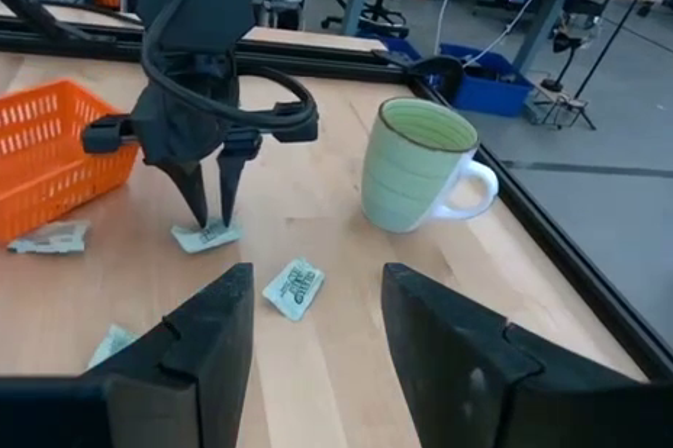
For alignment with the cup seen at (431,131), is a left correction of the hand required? No
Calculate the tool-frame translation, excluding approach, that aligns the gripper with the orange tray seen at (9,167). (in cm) Left 24.0 centimeters, then down 6.0 centimeters
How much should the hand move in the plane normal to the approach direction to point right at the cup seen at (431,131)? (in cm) Right 13.4 centimeters, then down 3.4 centimeters
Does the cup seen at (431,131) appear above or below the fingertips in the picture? Above
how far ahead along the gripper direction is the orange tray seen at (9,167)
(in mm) 296 millimeters
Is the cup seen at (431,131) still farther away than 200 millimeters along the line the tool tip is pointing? Yes
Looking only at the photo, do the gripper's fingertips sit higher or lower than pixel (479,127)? Lower
